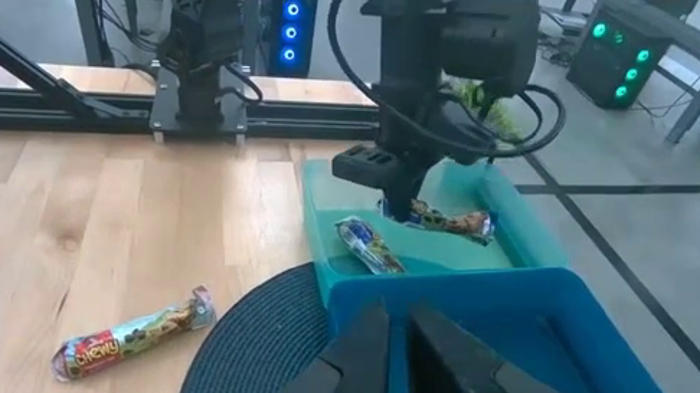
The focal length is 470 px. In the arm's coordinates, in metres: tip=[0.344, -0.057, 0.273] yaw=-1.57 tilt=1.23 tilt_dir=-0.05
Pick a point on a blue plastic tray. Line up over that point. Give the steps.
Blue plastic tray: pixel (529, 308)
Spot straight below the gripper: below the picture
Gap right in the picture ≈ 0.225 m
Gap up in the picture ≈ 0.269 m
Picture right, in the arm's axes = (cos(yaw), sin(yaw)) = (cos(-1.57), sin(-1.57)) = (0.001, -1.000)
Picture up, in the arm's axes = (-sin(yaw), cos(yaw)) = (1.000, 0.001)
Move = gap right × picture right + gap up × picture up = 0.225 × (0.001, -1.000) + 0.269 × (1.000, 0.001) = (0.269, -0.225) m
Goal = tip + move = (0.344, -0.057) + (0.269, -0.225) = (0.613, -0.282) m
Distance to move = √(0.269² + (-0.225)²) = 0.351 m
Lined up before moving (within 0.02 m)? 0.351 ≥ 0.02, so no
